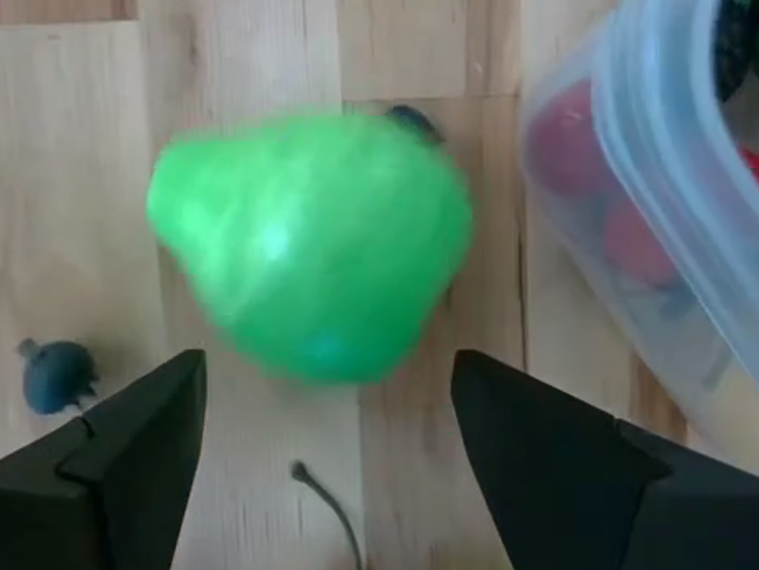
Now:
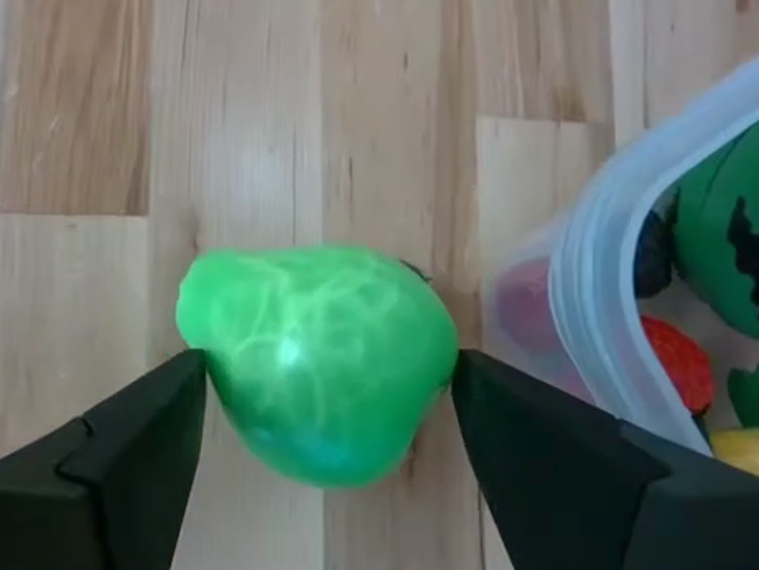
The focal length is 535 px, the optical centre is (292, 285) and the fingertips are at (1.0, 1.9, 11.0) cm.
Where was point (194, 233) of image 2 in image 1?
[191, 38]
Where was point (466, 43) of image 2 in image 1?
out of view
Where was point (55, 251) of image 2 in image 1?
[37, 66]
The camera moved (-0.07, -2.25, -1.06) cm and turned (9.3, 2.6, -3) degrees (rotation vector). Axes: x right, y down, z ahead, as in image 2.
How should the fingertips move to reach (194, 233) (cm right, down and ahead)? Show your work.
Match in image 1: (191, 38)
Lens distortion: small
Without the rotation = (191, 38) rotated by (-9.3, -2.6, 3) degrees = (183, 130)
Parallax in y = 130 - 233 = -103 px
Pixels from centre = 130 - 285 = -155 px
Depth = (focal length * move down - pixels from centre * move ahead) / parallax = (535 * (-2.25) - (-155) * (-1.06)) / (-103) = (-1203.75 - 164.3) / (-103) = -1368.05 / (-103) = 13.3 cm
Right of the camera = (x - centre x) * depth / focal length = (194 - 292) * 13.3 / 535 = -2.4 cm
Down from the camera = (y - centre y) * depth / focal length = (233 - 285) * 13.3 / 535 = -1.3 cm
Offset = (right, down, depth) - fingertips = (-2.4, -1.3, 13.3) - (1.0, 1.9, 11.0) = (-3.4, -3.2, 2.3) cm
Between the fingers? no
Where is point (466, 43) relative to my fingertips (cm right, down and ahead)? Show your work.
Match in image 1: out of view, so can't triangulate
Estimated depth ≈ 14.5 cm
Right of the camera = (x - centre x) * depth / focal length = (466 - 292) * 14.5 / 535 = 4.7 cm
Down from the camera = (y - centre y) * depth / focal length = (43 - 285) * 14.5 / 535 = -6.6 cm
Offset = (right, down, depth) - fingertips = (4.7, -6.6, 14.5) - (1.0, 1.9, 11.0) = (3.7, -8.5, 3.5) cm
Between the fingers? no
